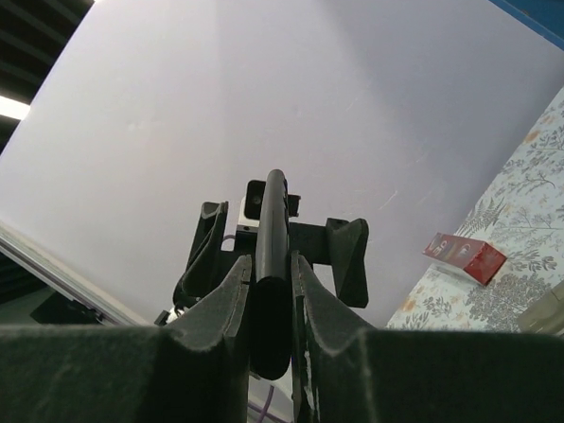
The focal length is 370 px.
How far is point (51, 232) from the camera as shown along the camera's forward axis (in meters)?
0.834

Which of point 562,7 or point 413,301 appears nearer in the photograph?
point 562,7

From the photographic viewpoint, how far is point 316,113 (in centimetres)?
80.3

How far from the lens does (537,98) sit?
78.4cm

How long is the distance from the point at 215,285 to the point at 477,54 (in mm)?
786

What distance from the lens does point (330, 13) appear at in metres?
0.794

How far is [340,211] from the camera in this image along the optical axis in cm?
81.0

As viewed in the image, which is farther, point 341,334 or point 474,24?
point 474,24

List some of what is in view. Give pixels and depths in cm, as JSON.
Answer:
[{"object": "slim dark remote", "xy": [271, 271], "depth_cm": 11.7}]

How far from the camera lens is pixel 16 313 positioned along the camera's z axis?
9.374 feet

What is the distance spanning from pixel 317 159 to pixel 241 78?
9.45 inches

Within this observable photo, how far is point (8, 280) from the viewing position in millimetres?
2800

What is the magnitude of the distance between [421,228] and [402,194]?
0.084 meters

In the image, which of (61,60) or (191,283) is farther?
(61,60)

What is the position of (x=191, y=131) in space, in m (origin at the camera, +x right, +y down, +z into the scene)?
(-0.197, -0.175, 0.811)

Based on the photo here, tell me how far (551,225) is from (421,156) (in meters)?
0.326

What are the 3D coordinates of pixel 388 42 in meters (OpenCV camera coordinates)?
(0.226, -0.359, 0.792)

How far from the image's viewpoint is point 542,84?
78.2cm
